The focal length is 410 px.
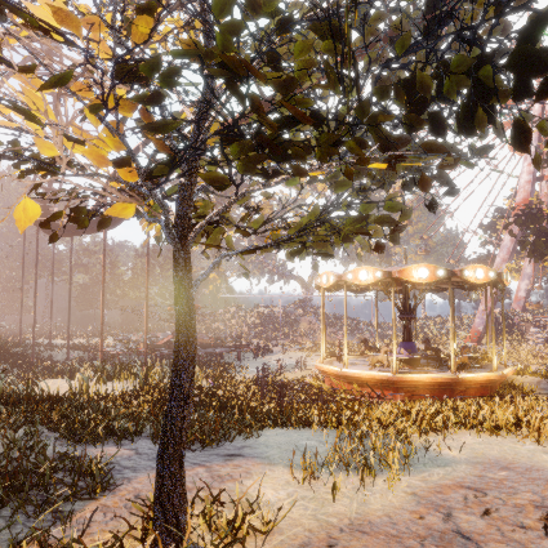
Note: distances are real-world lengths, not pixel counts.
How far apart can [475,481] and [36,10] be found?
644 centimetres

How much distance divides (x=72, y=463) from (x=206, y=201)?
3922mm

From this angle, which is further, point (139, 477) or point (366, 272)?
point (366, 272)

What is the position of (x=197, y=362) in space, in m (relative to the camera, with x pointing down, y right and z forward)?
(5.65, -4.76, 25.91)

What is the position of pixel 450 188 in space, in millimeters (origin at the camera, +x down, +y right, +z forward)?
(-966, 2028, 4723)

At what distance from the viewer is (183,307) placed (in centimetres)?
352

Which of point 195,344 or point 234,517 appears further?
point 234,517

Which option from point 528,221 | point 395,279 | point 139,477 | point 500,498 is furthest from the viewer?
point 528,221

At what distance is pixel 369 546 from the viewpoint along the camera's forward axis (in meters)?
3.76

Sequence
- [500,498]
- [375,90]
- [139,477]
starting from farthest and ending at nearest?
[139,477] > [500,498] > [375,90]

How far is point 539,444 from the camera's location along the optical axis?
6510 millimetres

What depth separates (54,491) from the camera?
440 cm

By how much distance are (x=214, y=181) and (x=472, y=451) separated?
6.10 meters

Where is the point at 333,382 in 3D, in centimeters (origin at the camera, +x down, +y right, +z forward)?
(439, 240, 1644)

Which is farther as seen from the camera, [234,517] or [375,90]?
[234,517]

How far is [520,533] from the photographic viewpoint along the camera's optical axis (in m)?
3.95

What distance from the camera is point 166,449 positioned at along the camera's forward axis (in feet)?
11.1

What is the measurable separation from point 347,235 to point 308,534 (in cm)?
303

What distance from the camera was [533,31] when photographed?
186 cm

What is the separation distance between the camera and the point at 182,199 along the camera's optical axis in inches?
138

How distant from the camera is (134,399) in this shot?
12.8 metres

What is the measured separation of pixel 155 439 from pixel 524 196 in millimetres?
49361

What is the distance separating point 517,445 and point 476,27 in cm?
683
